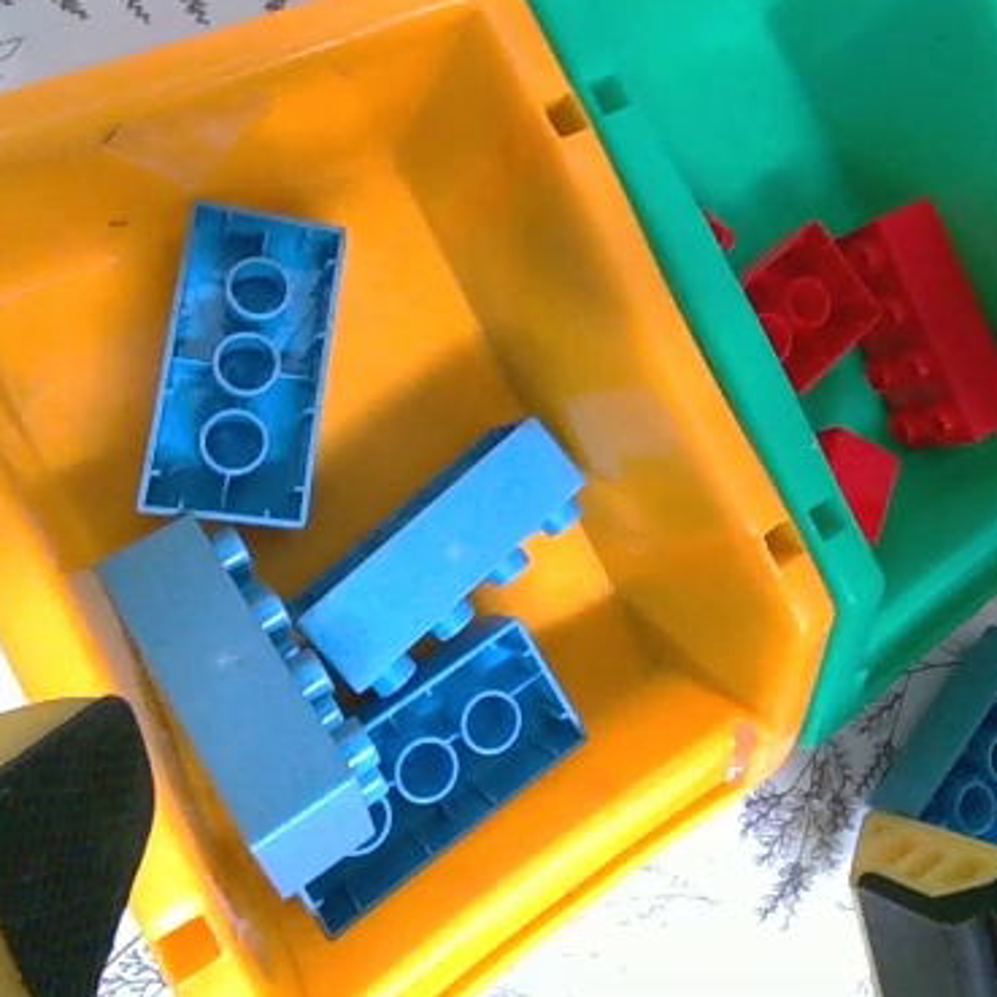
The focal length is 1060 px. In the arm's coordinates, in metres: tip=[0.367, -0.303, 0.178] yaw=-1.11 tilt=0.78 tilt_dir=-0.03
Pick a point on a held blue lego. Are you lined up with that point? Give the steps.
Held blue lego: pixel (992, 730)
Going straight down, the gripper lands at: (386, 665)
Offset right in the picture ≈ 0.163 m
Offset up in the picture ≈ -0.024 m
Picture right, in the arm's axes = (cos(yaw), sin(yaw)) = (cos(-1.11), sin(-1.11)) = (0.445, -0.896)
Picture up, in the arm's axes = (-sin(yaw), cos(yaw)) = (0.896, 0.445)
Move = offset right × picture right + offset up × picture up = 0.163 × (0.445, -0.896) + (-0.024) × (0.896, 0.445) = (0.051, -0.157) m
Target = tip + move = (0.367, -0.303) + (0.051, -0.157) = (0.418, -0.460) m
Length of the move = √(0.051² + (-0.157)²) = 0.165 m
Lined up (within 0.02 m)? 0.165 ≥ 0.02, so no
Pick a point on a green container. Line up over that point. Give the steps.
Green container: pixel (844, 33)
Going straight down, the gripper lands at: (386, 665)
Offset right in the picture ≈ 0.116 m
Offset up in the picture ≈ 0.160 m
Picture right, in the arm's axes = (cos(yaw), sin(yaw)) = (cos(-1.11), sin(-1.11)) = (0.445, -0.896)
Picture up, in the arm's axes = (-sin(yaw), cos(yaw)) = (0.896, 0.445)
Move = offset right × picture right + offset up × picture up = 0.116 × (0.445, -0.896) + 0.160 × (0.896, 0.445) = (0.195, -0.033) m
Target = tip + move = (0.367, -0.303) + (0.195, -0.033) = (0.562, -0.336) m
Length of the move = √(0.195² + (-0.033)²) = 0.198 m
Lined up before moving (within 0.02 m)? 0.198 ≥ 0.02, so no
